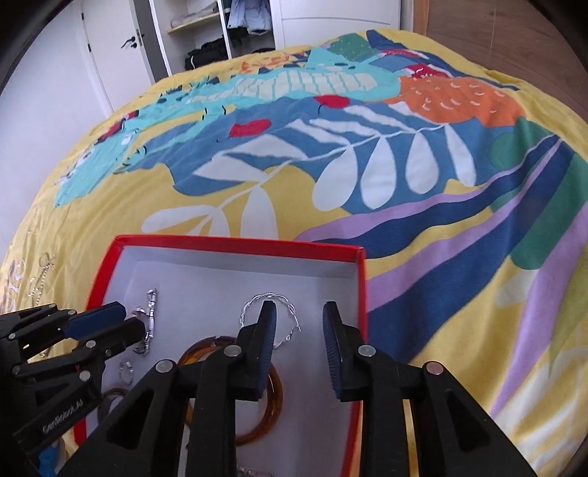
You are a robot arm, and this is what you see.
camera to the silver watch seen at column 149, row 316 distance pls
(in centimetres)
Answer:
14.8 centimetres from the camera.
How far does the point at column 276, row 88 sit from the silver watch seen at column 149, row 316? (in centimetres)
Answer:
About 43.6 centimetres apart.
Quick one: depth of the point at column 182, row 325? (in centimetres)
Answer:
14.5 centimetres or so.
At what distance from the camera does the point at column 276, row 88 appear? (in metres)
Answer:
The point at column 276, row 88 sits about 0.362 metres away.
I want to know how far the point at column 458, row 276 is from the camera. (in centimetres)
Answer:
It's 12.6 centimetres away.
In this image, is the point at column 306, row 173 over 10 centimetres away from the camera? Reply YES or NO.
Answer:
YES
